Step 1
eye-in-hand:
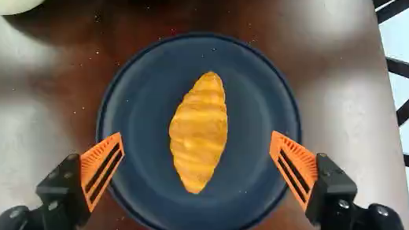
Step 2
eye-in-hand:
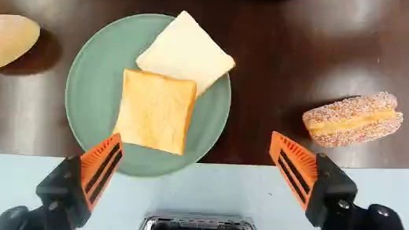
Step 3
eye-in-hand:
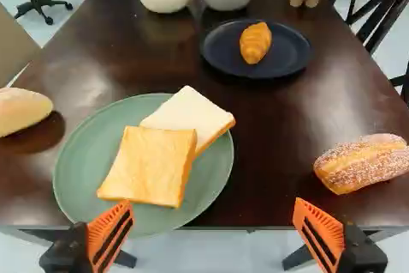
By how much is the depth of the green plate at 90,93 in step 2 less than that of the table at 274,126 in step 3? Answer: 49 millimetres
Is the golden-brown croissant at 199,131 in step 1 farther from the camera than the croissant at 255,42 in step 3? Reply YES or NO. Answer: NO
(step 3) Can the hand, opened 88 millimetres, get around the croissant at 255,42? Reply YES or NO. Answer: YES
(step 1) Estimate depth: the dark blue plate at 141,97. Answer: About 247 millimetres
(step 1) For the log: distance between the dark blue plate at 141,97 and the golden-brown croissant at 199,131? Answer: About 95 millimetres
